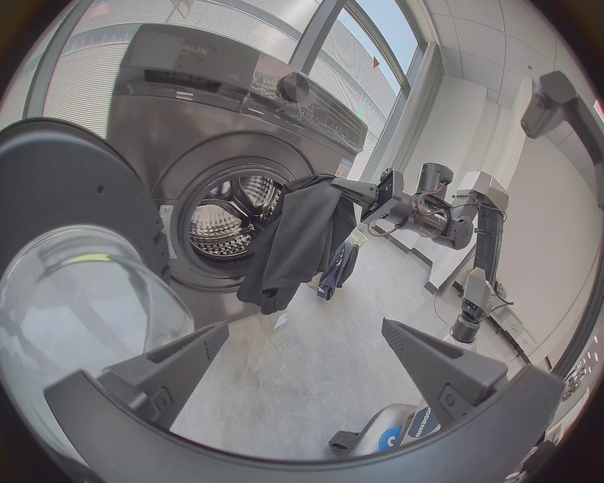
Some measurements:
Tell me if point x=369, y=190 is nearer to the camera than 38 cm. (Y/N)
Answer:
Y
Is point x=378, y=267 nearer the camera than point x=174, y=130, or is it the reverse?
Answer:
point x=174, y=130
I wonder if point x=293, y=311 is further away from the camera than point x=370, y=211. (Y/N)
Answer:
Y
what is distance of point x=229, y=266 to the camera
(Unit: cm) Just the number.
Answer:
46.6
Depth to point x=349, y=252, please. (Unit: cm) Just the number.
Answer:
82.2
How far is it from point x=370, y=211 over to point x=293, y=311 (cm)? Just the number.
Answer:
69.5
